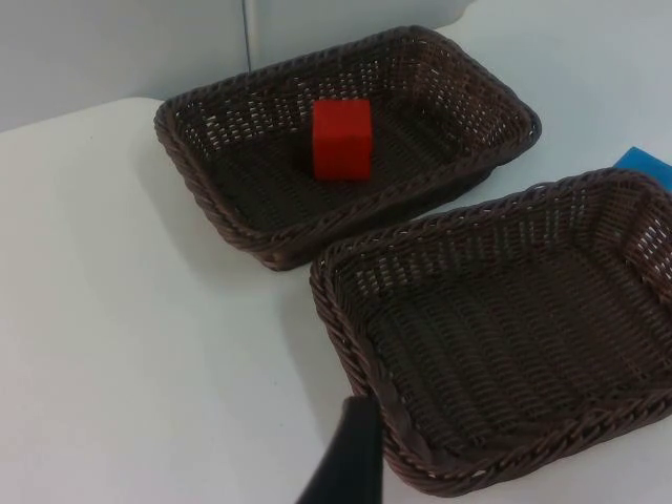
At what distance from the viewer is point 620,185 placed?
0.515m

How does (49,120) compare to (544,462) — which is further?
(49,120)

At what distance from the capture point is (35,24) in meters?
0.563

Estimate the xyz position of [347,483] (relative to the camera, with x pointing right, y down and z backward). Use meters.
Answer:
(0.001, 0.029, -0.085)

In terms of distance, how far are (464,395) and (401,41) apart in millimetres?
352

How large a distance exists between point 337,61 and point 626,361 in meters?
0.356

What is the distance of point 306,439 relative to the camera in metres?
0.439

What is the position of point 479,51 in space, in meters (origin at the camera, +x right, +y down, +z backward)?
(0.158, -0.239, -0.733)

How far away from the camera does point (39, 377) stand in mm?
461

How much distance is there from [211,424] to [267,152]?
259 millimetres

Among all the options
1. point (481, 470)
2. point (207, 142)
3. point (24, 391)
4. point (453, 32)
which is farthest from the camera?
point (453, 32)

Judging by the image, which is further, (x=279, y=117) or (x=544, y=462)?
(x=279, y=117)

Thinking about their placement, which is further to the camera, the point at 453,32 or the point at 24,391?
the point at 453,32

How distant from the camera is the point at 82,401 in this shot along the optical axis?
0.451 meters

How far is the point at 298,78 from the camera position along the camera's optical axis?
1.925 feet

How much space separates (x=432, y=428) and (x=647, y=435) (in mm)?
153

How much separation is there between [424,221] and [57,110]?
38.6cm

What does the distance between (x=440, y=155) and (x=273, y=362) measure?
0.253 meters

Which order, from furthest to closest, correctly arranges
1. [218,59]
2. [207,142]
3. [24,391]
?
[218,59] → [207,142] → [24,391]

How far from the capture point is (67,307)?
1.638ft

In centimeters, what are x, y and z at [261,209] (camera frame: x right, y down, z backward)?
(-6.6, -4.6, -54.5)

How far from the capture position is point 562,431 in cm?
38.2

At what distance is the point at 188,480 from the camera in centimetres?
42.0
